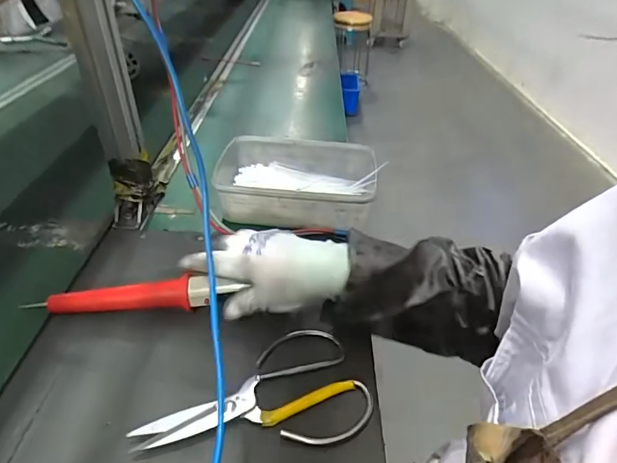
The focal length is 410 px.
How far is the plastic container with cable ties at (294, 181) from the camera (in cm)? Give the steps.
Edge pixels: (212, 177), (376, 190)
True span across the view: about 24.1 cm
Apparent span = sqrt((376 - 212)^2 + (190 - 177)^2) = 165 px
Depth = focal length * true span / apparent span = 410 * 24.1 / 165 = 59.9 cm
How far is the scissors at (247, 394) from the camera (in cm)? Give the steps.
Edge pixels: (129, 452), (324, 331)
True span across the view: about 21.3 cm
Apparent span = sqrt((324 - 129)^2 + (452 - 331)^2) = 229 px
Depth = focal length * true span / apparent span = 410 * 21.3 / 229 = 38.1 cm
